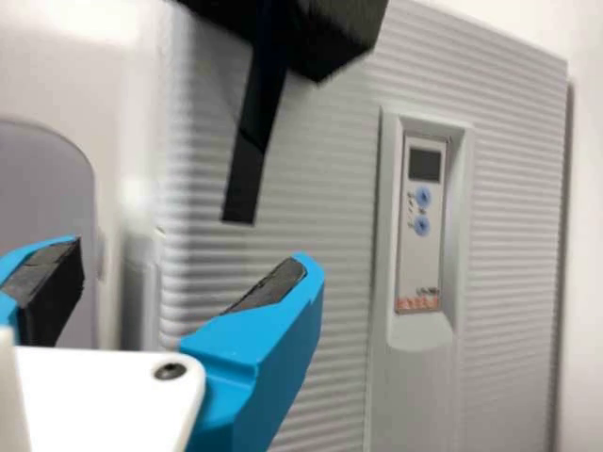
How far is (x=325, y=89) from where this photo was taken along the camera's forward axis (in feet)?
0.844

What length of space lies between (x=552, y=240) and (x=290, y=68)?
0.256m

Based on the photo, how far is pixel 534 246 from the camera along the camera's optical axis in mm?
339

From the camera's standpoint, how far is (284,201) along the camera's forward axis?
0.249m

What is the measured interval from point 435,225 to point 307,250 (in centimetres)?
10.3

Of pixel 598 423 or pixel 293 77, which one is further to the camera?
pixel 598 423

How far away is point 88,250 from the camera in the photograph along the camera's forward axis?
0.846ft

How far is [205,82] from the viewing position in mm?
225

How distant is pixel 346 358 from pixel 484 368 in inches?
4.83

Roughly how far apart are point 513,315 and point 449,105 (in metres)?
0.169

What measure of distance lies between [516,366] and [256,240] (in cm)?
24.0

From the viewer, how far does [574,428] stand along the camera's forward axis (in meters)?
0.360

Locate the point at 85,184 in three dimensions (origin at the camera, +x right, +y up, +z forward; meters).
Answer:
(-0.132, 0.025, 0.261)

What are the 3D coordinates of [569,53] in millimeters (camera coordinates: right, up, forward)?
(229, 148, 364)

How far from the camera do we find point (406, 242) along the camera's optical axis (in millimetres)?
292

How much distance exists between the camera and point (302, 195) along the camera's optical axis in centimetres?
25.4

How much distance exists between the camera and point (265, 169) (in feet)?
0.796

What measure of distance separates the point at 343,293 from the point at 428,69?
16.3cm

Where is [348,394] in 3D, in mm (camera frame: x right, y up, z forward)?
(30, -109, 274)

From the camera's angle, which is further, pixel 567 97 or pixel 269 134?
pixel 567 97

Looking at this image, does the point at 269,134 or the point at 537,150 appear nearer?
the point at 269,134
